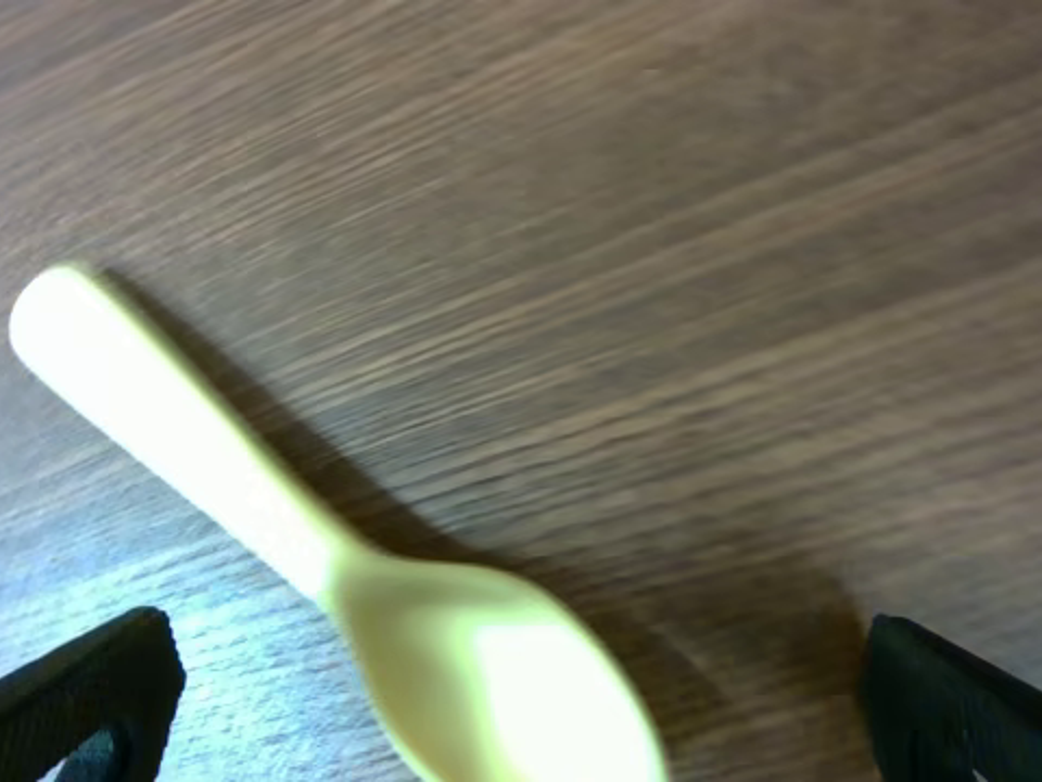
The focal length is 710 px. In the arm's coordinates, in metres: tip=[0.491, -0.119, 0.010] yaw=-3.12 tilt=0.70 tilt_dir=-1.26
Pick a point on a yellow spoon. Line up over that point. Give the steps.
Yellow spoon: pixel (504, 696)
Spot straight below the gripper: (540, 636)
Offset right in the picture ~ -0.006 m
Offset up in the picture ~ -0.010 m
Picture right, in the arm's axes = (cos(yaw), sin(yaw)) = (cos(-3.12), sin(-3.12)) = (-1.000, -0.022)
Picture up, in the arm's axes = (-sin(yaw), cos(yaw)) = (0.022, -1.000)
Move = offset right * picture right + offset up * picture up = -0.006 * (-1.000, -0.022) + (-0.010) * (0.022, -1.000) = (0.006, 0.010) m
Target = tip + move = (0.491, -0.119) + (0.006, 0.010) = (0.497, -0.109) m
Length of the move = sqrt(0.006**2 + 0.010**2) = 0.012 m
Already lined up (within 0.02 m)? 0.012 < 0.02, so yes
